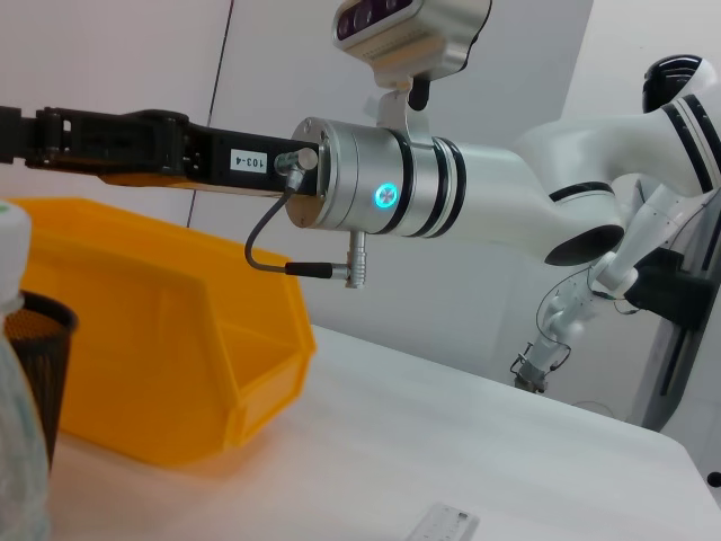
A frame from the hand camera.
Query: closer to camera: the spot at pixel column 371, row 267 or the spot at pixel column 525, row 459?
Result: spot at pixel column 525, row 459
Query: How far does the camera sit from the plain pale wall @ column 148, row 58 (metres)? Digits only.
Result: 0.664
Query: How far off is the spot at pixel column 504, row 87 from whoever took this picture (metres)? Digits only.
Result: 0.744
